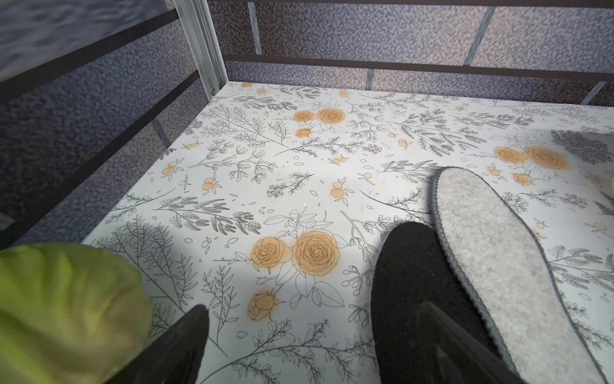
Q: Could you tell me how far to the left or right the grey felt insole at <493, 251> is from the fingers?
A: Probably 15.2 cm right.
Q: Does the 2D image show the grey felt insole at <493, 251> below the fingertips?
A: No.
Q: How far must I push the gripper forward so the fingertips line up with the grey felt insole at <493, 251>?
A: Roughly 7.6 cm.
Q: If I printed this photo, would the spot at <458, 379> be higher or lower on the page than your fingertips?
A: The spot at <458, 379> is lower in the photo.
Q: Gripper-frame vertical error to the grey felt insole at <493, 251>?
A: Move 3.5 cm down.
